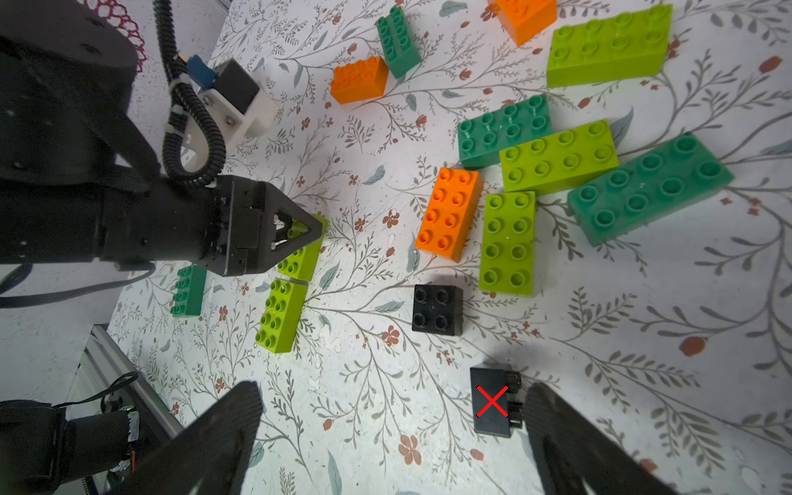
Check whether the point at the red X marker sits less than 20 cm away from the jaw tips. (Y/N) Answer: Y.
